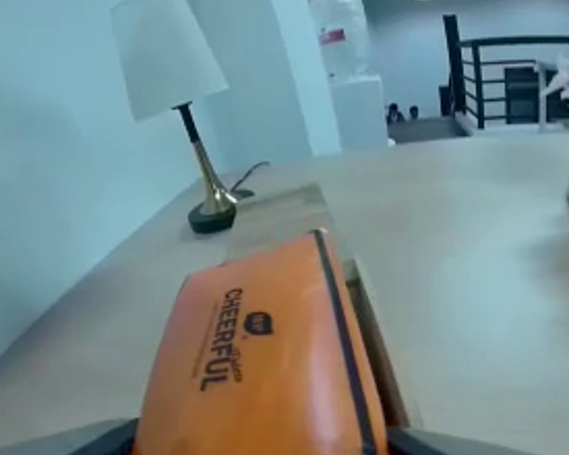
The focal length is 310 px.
### Between the spot at (267, 234) and the spot at (77, 391), what's the distance? Use millimetres. No need to be exact. Answer in a sentence.
The 3D distance between the spot at (267, 234) and the spot at (77, 391) comes to 261 millimeters.

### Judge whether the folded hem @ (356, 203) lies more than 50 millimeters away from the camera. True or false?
I don't see any folded hem in this image.

### Could you work out the distance between the tissue pack @ (257, 414) and the spot at (352, 226)? Use millimetres. No need to be exact. Answer in a sentence.
Taking depth into account, the tissue pack @ (257, 414) and the spot at (352, 226) are 353 millimeters apart.

